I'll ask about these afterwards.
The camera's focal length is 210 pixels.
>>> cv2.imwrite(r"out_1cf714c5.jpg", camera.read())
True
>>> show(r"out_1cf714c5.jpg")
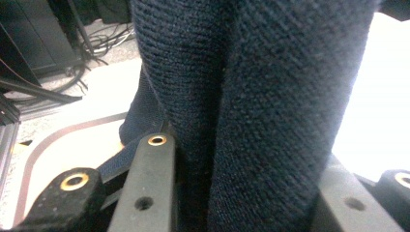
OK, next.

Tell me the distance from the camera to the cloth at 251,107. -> 5.1 centimeters
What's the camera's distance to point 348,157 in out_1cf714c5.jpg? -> 27.9 centimeters
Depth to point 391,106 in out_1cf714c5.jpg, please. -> 34.6 centimeters
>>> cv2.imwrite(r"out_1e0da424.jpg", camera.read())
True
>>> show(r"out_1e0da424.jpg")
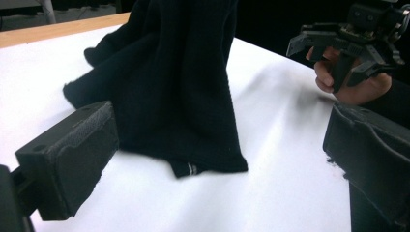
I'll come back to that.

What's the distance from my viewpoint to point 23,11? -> 182.6 centimeters
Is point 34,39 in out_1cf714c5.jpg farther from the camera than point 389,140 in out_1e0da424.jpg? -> yep
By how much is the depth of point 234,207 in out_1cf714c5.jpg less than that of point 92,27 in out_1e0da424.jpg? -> 41.1 centimeters
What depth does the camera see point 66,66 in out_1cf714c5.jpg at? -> 137.0 centimeters
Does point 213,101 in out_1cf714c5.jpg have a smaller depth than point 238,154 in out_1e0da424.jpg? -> yep
